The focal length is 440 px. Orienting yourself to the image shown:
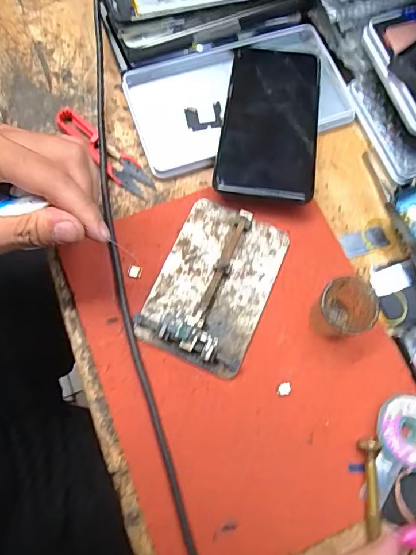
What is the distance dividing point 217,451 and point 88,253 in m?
0.168

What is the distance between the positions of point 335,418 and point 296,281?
99 mm

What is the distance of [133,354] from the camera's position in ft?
1.057

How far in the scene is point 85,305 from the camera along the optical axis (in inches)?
12.96

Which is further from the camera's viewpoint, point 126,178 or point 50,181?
point 126,178

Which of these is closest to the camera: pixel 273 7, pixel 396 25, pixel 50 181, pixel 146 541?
pixel 50 181

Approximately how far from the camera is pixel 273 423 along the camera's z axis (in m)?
0.317

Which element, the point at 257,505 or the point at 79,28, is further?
the point at 79,28

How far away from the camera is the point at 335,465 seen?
1.030ft

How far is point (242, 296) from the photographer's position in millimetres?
332

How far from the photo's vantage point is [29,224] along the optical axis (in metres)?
0.247

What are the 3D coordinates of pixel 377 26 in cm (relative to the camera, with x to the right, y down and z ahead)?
(13.3, -19.7, 33.4)

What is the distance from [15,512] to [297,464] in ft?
0.896

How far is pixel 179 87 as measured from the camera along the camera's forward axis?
18.75 inches

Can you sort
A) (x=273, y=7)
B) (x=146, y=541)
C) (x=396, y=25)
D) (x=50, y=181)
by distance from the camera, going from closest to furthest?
(x=50, y=181), (x=146, y=541), (x=396, y=25), (x=273, y=7)

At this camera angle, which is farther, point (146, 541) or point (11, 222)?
point (146, 541)

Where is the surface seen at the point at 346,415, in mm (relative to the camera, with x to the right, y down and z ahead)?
(95, 95, 320)

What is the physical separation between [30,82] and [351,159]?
286 millimetres

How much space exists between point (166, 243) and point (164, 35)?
179 millimetres

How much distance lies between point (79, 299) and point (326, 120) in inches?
9.75

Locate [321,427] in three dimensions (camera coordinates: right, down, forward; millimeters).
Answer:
(78, 102, 318)

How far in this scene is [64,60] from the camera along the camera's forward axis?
38.0 centimetres

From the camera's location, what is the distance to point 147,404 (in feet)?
1.041
